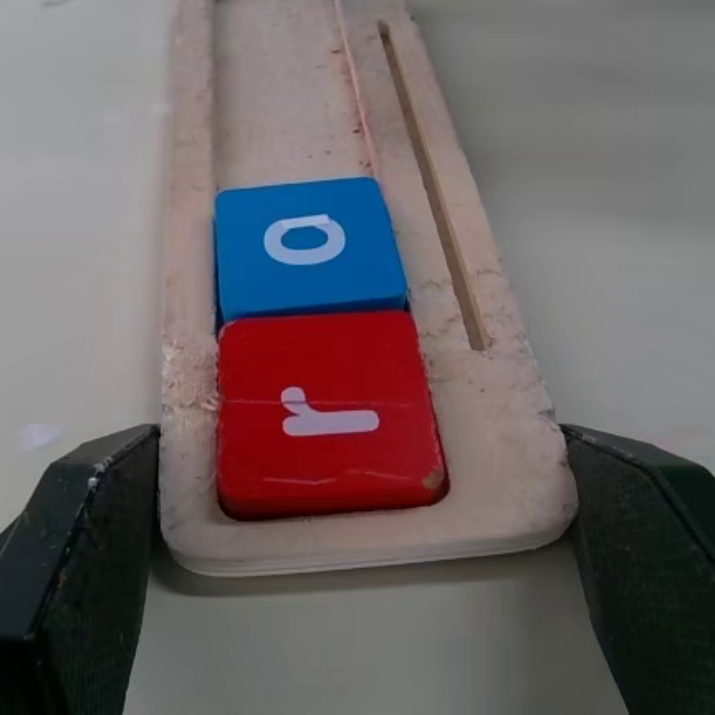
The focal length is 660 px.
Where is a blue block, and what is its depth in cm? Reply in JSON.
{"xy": [307, 247], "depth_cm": 11.4}
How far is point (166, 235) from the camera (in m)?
0.124
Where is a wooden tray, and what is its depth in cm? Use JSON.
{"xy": [315, 90], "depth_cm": 15.6}
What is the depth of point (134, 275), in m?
0.130
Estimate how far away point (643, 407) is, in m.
0.103
